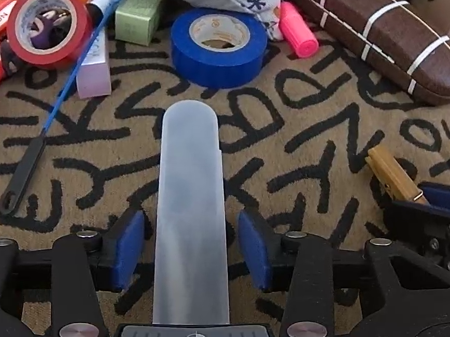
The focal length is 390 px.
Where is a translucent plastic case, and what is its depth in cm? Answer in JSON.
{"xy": [191, 190], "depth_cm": 15.1}
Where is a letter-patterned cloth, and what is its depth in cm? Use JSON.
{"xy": [307, 107], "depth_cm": 21.4}
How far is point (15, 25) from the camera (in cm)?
19.6
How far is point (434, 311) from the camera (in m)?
0.058
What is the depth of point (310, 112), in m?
0.212
